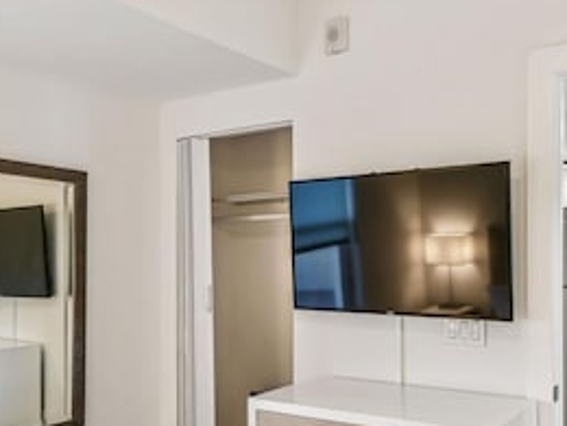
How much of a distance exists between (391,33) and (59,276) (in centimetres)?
181

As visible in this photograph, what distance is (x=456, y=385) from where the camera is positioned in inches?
91.6

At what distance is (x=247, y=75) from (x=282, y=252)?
135 centimetres

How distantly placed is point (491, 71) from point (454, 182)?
0.47 m

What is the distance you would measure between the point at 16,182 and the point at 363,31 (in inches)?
63.0

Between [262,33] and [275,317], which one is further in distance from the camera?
[275,317]

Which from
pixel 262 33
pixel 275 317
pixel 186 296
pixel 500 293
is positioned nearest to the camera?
pixel 500 293

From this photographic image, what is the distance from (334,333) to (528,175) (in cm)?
105

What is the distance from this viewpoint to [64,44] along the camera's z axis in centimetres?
256

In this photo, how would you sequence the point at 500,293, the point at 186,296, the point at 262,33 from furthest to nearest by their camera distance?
1. the point at 186,296
2. the point at 262,33
3. the point at 500,293

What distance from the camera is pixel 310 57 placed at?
2.87 m

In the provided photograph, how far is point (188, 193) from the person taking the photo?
3303 millimetres

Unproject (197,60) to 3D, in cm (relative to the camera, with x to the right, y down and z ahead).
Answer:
(-34, -62, 271)

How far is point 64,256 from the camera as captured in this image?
9.77 ft

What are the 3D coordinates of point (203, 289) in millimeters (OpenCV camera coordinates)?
(-393, 395, 3233)

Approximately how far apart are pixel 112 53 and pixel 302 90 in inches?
31.8

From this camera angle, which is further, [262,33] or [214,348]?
[214,348]

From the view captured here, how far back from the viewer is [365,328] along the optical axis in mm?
2609

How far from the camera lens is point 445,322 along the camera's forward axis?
2.38 meters

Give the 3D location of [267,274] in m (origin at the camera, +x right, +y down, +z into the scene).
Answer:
(-0.09, 0.39, 3.96)

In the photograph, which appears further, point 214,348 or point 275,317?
point 275,317

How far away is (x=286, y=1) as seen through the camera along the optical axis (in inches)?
113

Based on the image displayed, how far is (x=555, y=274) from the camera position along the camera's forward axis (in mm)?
2145
